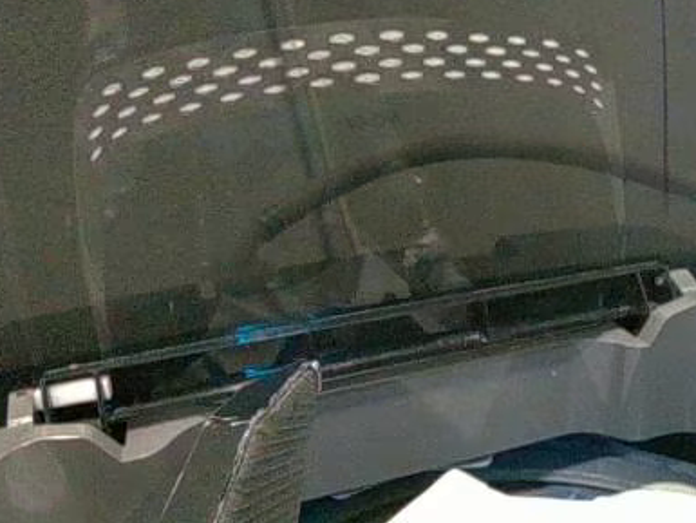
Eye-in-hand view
the depth at the spot at <669, 212> (inches)? No need to be exact. Answer in a sentence. -> Its depth is about 17 inches.
the depth at the spot at <351, 386> (inches)? No need to be exact. Answer in a sentence. -> Its depth is about 16 inches.
the depth at the spot at <689, 411> (inches)? No need to be exact. Answer in a sentence. -> Its depth is about 17 inches.
the depth at the spot at <691, 306> (inches)? No need to be exact. Answer in a sentence. -> Its depth is about 16 inches.
